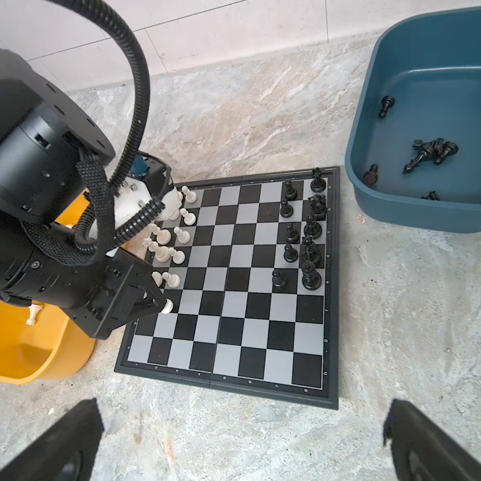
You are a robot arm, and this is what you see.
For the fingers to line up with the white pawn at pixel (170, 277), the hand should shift 0.081 m to the left.
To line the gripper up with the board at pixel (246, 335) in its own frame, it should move 0.008 m to the right and 0.128 m down.
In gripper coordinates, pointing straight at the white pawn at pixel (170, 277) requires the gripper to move down.
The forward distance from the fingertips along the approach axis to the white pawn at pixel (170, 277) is 0.241 m.
